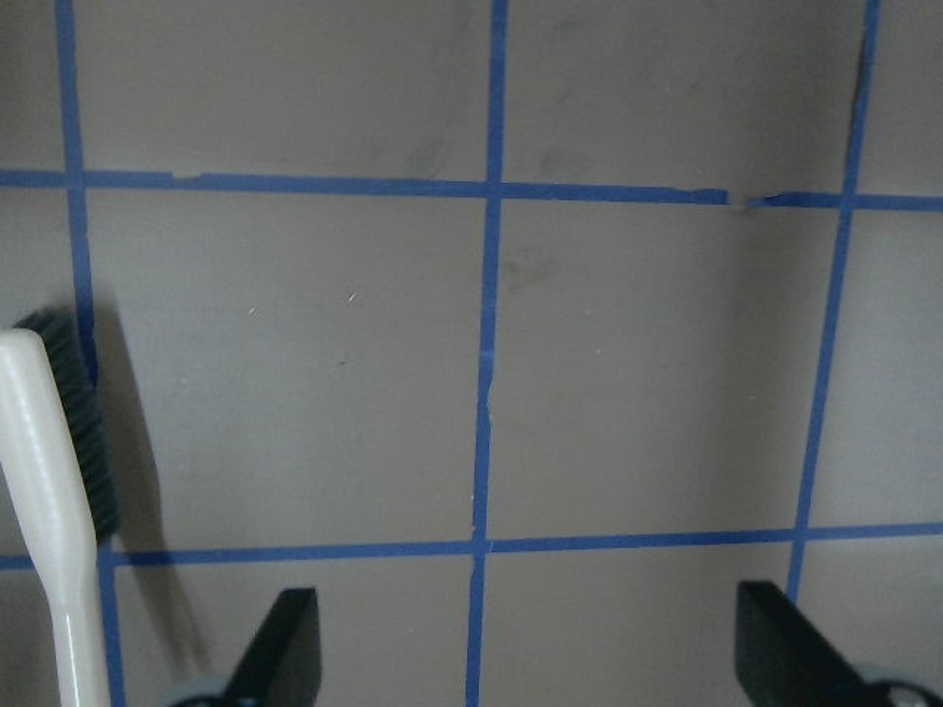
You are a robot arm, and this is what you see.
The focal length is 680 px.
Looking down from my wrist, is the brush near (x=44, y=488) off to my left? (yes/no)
yes
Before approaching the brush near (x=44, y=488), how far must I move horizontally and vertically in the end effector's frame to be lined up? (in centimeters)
To line the gripper up with the brush near (x=44, y=488) in its own frame, it should move 25.6 centimeters to the left and 3.8 centimeters down.
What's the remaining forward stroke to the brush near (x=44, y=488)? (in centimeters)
For the fingertips to be even with the brush near (x=44, y=488), the arm must advance 22.2 centimeters.
